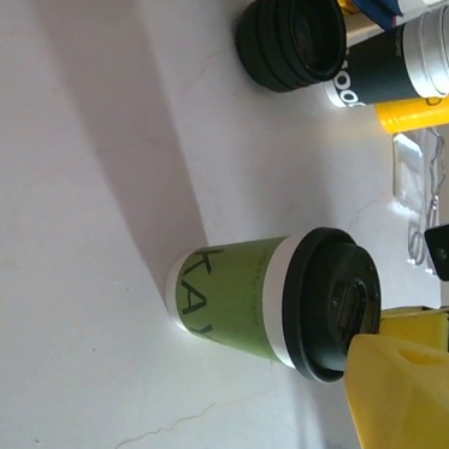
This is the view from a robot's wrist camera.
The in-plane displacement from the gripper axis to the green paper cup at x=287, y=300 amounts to 6.6 centimetres to the right and 9.3 centimetres down.
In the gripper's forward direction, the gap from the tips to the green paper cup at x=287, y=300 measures 13.2 centimetres.
